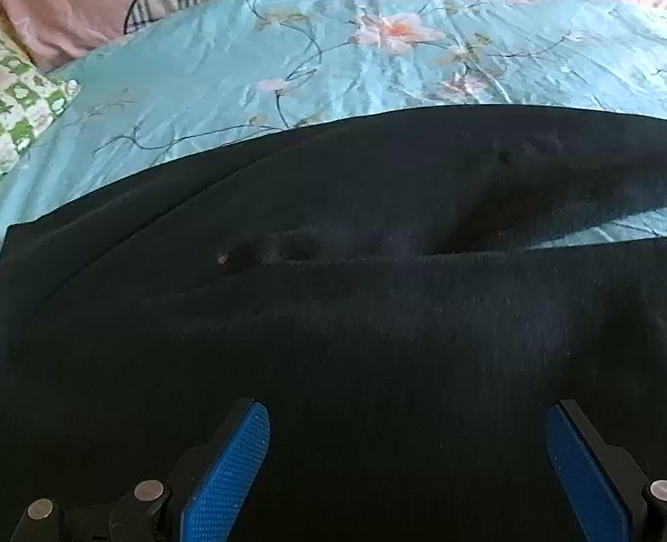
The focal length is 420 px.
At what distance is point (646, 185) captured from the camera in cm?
19.9

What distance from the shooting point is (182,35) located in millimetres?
462

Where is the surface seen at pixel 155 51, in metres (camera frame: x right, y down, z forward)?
(-0.240, -0.279, 0.461)

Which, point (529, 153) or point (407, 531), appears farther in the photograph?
point (529, 153)

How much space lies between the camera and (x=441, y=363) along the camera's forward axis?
16.1 cm

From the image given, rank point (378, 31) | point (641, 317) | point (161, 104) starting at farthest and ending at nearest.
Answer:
point (378, 31)
point (161, 104)
point (641, 317)

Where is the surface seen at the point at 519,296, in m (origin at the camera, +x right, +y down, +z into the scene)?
(0.081, 0.011, 0.172)

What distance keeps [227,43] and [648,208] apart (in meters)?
0.473

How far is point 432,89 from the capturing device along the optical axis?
346 millimetres

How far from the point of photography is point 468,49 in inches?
15.28

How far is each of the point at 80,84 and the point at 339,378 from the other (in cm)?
56.4

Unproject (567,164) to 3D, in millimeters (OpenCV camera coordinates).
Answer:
(145, -70, 232)

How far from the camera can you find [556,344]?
15.5 cm

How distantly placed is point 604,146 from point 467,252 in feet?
0.467

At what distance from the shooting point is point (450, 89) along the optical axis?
1.121ft

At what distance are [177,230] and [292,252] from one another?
0.076m

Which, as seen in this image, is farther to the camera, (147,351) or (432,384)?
(147,351)

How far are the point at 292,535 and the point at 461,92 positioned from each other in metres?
0.347

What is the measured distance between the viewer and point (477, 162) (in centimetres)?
25.0

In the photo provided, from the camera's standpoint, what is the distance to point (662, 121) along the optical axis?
24.8 cm

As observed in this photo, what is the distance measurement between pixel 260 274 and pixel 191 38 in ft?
1.377

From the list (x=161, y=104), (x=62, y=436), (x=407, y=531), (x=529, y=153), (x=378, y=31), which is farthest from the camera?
(x=378, y=31)
